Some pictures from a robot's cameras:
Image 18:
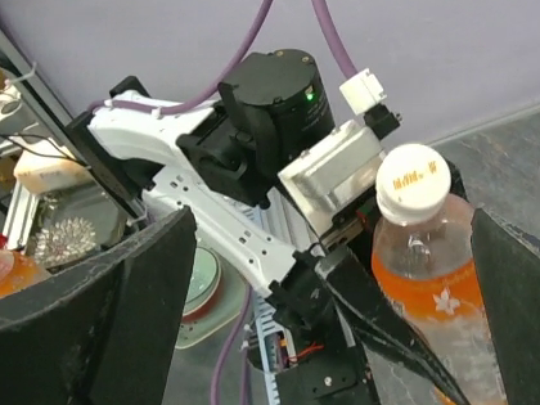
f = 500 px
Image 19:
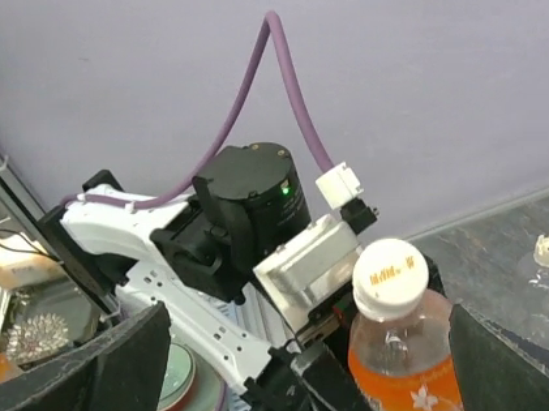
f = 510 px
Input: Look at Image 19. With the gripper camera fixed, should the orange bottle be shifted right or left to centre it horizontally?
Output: left
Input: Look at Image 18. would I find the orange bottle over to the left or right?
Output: right
